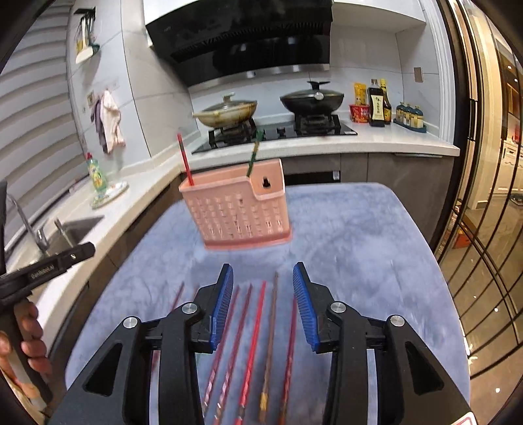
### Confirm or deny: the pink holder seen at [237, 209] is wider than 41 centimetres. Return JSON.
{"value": false}

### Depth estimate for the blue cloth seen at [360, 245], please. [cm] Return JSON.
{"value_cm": 34.3}

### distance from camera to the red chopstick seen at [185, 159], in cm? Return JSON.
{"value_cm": 37.5}

